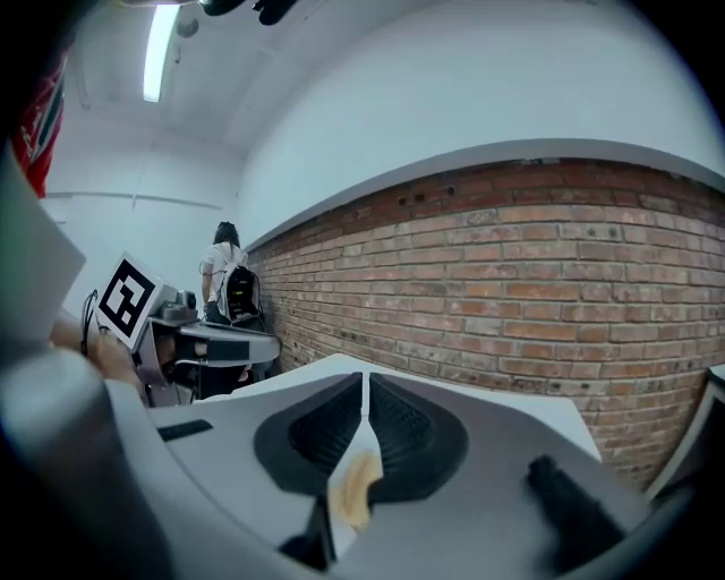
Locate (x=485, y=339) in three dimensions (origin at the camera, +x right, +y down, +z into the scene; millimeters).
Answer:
(387, 159, 472)

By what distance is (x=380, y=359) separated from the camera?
0.723 m

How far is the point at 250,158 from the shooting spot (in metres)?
1.795

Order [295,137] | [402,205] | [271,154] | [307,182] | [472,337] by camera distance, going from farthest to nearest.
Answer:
1. [271,154]
2. [295,137]
3. [307,182]
4. [402,205]
5. [472,337]

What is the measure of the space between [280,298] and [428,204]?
1.264 metres

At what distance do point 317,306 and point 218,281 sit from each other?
2.888ft

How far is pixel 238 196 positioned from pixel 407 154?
268.8 centimetres

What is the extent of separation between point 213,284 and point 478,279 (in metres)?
1.673

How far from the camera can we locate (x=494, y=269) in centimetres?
45.9

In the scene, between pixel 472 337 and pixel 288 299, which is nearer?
pixel 472 337

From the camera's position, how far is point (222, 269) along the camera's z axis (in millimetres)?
1118

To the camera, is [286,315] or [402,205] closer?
[402,205]

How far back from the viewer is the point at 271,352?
15.8cm

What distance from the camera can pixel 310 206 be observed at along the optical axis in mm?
811

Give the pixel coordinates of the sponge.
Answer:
[354,488]

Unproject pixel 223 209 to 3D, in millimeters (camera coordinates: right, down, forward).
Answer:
(-2039, -1168, 1923)

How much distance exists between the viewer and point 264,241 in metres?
1.418

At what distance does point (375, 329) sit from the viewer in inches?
29.09
